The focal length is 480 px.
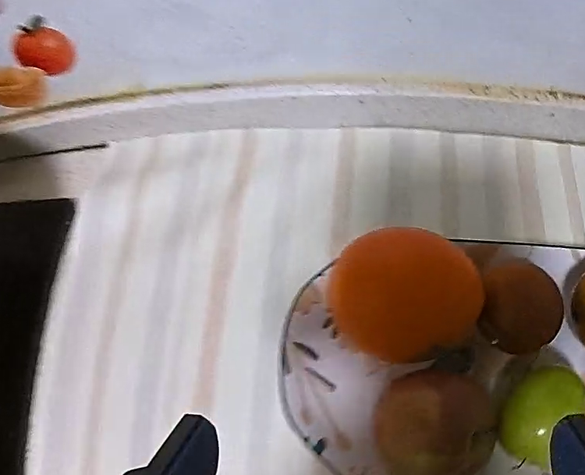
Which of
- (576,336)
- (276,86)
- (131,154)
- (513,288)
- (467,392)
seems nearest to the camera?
(467,392)

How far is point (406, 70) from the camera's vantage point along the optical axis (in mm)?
336

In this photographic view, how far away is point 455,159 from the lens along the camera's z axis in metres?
0.356

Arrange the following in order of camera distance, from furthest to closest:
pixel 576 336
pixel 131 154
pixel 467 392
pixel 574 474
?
pixel 131 154 > pixel 576 336 > pixel 467 392 > pixel 574 474

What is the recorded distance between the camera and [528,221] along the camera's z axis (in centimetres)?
32.3

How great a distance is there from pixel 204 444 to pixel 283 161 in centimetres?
29.4

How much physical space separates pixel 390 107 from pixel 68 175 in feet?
0.968

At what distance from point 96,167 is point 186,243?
133 millimetres

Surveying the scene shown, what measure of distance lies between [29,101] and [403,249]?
37.3 centimetres

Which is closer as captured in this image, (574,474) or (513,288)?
(574,474)

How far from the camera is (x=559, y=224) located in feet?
1.044

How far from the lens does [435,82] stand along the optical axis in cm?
34.1

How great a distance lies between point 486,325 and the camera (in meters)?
0.250

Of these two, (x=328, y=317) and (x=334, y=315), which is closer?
(x=334, y=315)

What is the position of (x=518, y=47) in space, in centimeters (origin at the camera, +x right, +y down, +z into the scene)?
(15.4, -14.0, 29.5)

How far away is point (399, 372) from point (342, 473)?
74 mm

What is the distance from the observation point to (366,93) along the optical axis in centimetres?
34.7

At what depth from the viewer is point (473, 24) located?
0.286 m

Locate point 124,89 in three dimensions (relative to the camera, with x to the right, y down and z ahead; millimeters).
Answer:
(-148, -128, 381)

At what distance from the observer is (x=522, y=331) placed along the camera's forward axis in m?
0.239

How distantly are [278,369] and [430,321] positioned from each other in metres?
0.114

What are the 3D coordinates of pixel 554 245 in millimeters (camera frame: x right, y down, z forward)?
(189, 3, 312)
